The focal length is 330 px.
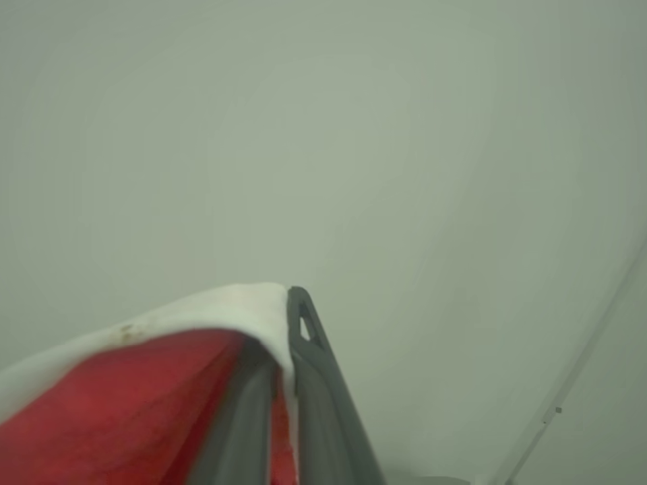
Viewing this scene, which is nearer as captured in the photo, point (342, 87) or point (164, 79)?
point (164, 79)

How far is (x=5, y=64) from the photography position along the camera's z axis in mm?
310

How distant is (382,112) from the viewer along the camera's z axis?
0.443m

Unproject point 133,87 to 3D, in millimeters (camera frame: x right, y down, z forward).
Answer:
(-207, -170, 349)

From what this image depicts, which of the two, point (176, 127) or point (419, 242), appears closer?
point (176, 127)

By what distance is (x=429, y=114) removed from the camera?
467 mm

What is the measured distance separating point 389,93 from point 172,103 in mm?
262

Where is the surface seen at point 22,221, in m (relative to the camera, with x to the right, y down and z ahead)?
(-0.353, -0.026, 0.348)

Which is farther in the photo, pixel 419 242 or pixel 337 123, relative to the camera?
pixel 419 242

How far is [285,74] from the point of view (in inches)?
15.49

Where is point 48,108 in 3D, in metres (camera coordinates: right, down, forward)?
(-0.297, -0.147, 0.331)

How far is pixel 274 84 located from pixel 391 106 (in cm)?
15.0

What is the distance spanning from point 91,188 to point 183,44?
0.626ft

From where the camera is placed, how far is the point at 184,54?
35.6 centimetres

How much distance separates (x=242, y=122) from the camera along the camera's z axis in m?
0.392

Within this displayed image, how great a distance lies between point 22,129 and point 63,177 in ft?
0.201

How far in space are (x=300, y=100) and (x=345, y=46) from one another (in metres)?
0.082

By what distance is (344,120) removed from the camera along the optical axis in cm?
43.2

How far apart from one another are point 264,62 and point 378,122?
0.157m

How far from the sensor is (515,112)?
21.13 inches

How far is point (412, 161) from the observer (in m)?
0.482
